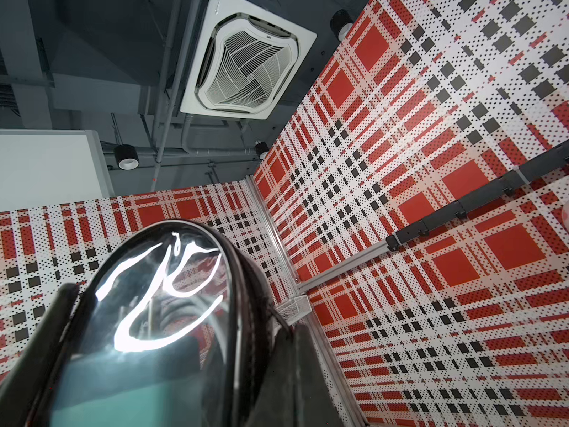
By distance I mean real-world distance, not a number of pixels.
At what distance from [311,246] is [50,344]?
792mm

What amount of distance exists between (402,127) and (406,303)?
42.9 centimetres

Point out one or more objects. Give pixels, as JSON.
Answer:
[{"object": "teal adapter", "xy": [113, 399]}]

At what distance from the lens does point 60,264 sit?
0.627 metres

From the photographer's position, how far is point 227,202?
3.148ft

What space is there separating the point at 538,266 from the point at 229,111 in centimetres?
229.7

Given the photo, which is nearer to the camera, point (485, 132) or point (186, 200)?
point (485, 132)

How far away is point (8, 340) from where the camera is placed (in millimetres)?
531

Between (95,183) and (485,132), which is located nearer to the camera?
(485,132)

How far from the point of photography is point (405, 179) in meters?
0.574

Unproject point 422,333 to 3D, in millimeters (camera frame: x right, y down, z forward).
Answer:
(368, 297, 630)

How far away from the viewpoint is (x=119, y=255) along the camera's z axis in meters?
0.119

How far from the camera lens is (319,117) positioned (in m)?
0.724

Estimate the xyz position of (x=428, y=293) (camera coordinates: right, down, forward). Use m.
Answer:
(0.365, 0.188, 0.596)

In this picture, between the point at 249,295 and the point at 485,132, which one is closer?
the point at 249,295

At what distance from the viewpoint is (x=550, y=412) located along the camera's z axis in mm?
473

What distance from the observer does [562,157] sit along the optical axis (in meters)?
0.358

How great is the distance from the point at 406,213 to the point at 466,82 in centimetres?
27.9
